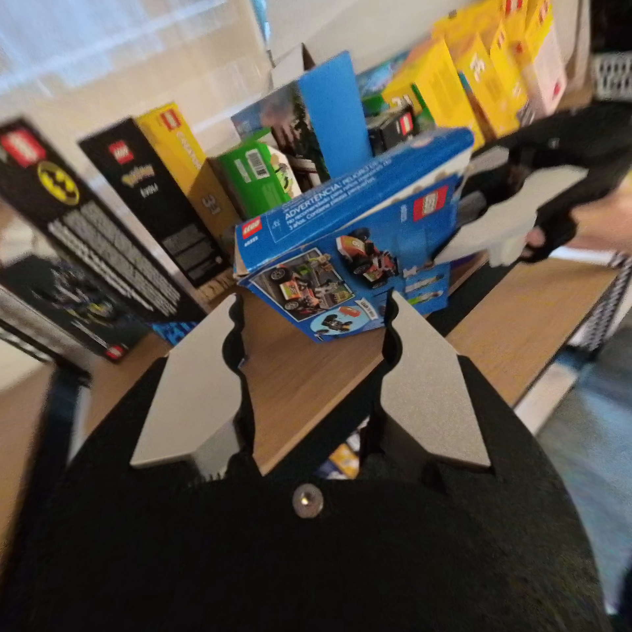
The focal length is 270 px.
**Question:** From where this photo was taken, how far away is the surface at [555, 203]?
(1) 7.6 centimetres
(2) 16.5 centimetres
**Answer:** 2

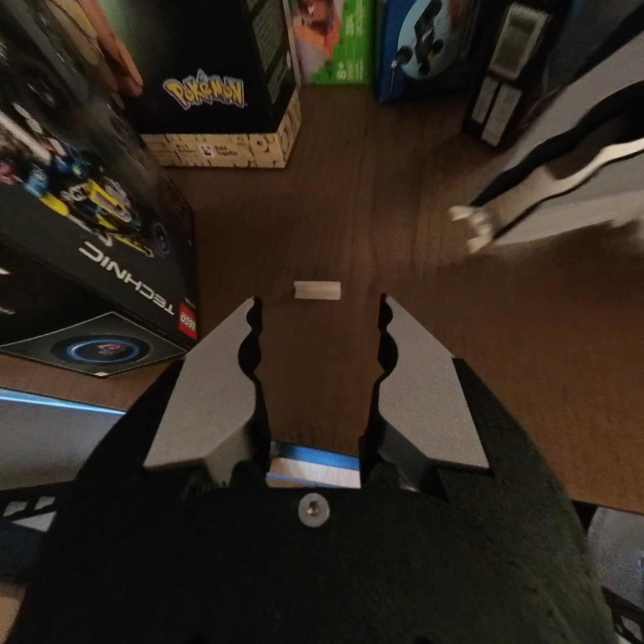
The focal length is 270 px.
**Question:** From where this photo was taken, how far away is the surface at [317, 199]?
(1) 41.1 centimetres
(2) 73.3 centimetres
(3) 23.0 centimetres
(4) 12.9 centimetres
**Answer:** 3

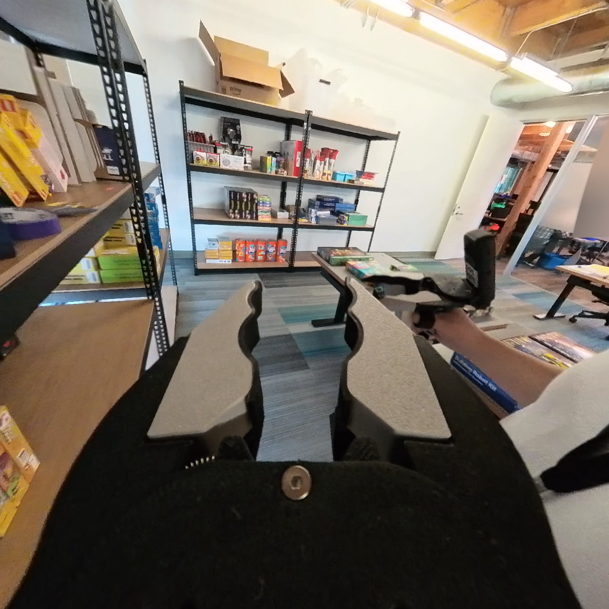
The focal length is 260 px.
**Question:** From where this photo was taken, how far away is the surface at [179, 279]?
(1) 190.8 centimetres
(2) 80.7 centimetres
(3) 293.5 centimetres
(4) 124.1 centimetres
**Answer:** 3

